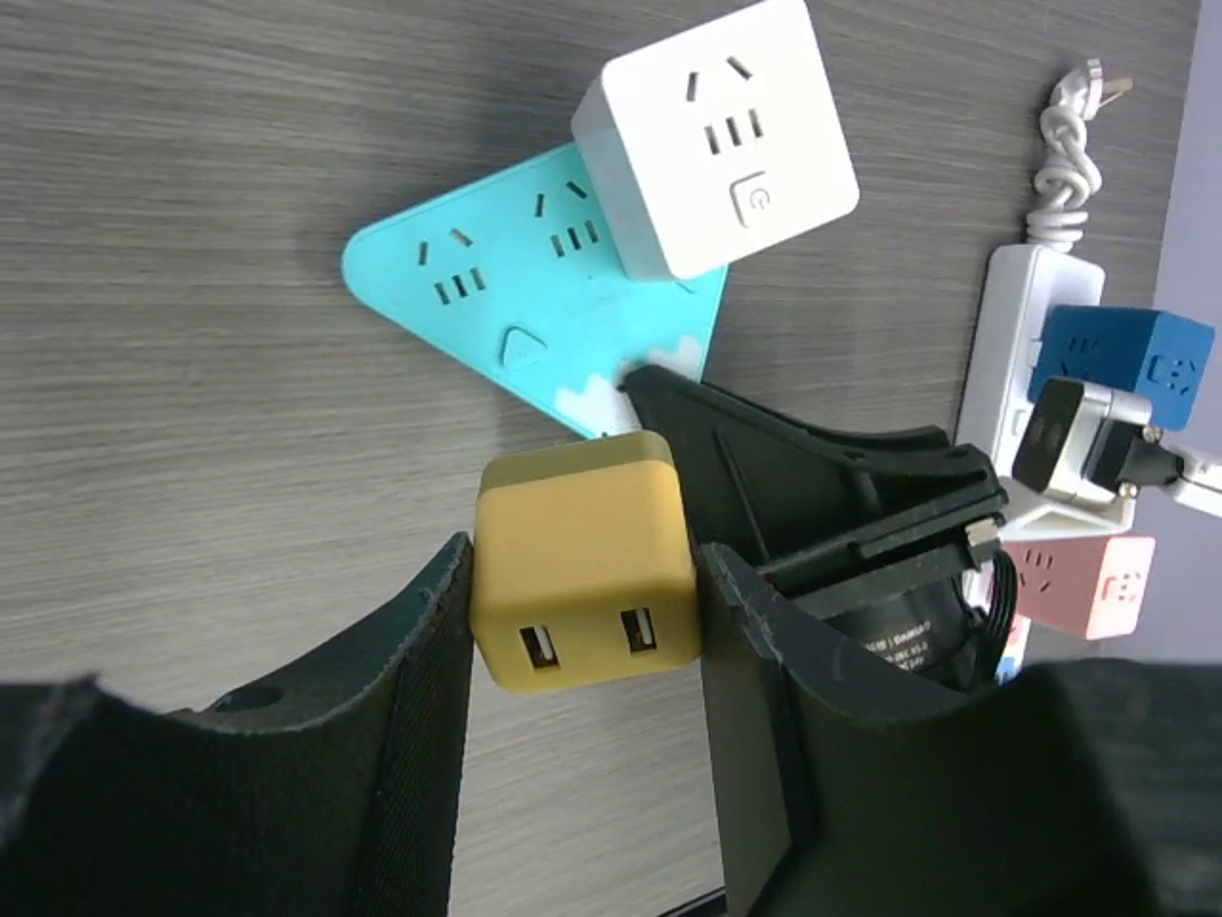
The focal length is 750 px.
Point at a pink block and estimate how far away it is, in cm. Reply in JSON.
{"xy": [1079, 583], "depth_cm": 41.5}
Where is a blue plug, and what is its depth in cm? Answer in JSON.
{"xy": [1142, 352], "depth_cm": 38.6}
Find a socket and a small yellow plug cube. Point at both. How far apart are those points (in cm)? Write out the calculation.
Socket: at (503, 272), depth ≈ 24.8 cm
Small yellow plug cube: at (583, 593), depth ≈ 12.8 cm
Gap across the image ≈ 9.1 cm
Depth gap = 24.8 - 12.8 = 12.0 cm
Distance = sqrt(gap across the image^2 + depth gap^2) = sqrt(9.1^2 + 12.0^2) = 15.1 cm
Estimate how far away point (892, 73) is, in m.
0.383
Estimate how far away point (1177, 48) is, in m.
0.509
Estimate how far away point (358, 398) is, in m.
0.278
